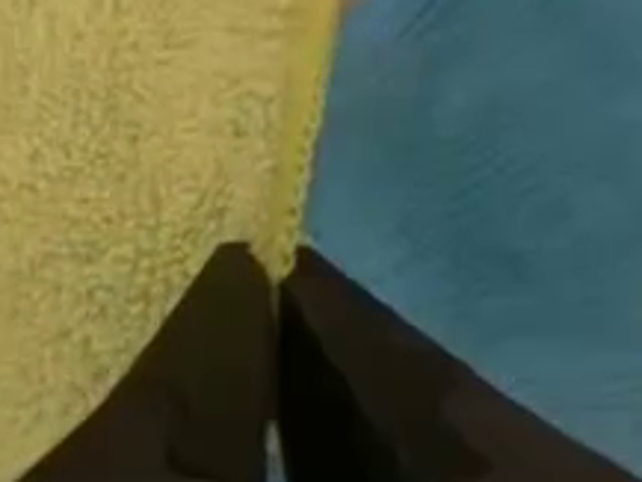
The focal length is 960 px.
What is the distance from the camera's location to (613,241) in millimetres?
170

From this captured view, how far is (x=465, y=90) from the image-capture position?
6.59 inches

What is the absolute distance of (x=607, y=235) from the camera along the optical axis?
0.170 m

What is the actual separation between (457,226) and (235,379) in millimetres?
96

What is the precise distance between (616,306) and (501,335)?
2.0 cm

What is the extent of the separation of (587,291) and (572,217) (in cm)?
1.2

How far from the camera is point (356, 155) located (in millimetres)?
163

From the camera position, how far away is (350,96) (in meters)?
0.164

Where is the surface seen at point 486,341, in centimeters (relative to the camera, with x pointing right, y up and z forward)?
(2.6, -1.6, 16.4)

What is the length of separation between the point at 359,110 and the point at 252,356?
0.090 metres

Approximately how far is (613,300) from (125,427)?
0.120 metres

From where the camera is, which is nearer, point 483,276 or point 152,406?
point 152,406

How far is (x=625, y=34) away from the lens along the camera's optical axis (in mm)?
173

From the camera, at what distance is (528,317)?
0.166 m

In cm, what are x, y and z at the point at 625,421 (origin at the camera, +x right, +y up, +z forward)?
(4.8, -2.8, 16.6)

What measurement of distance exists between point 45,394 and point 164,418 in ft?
0.285

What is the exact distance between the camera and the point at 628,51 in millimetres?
173

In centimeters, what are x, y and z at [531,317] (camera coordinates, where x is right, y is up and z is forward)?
(3.3, -1.2, 16.6)

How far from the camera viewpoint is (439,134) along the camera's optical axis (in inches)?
6.53
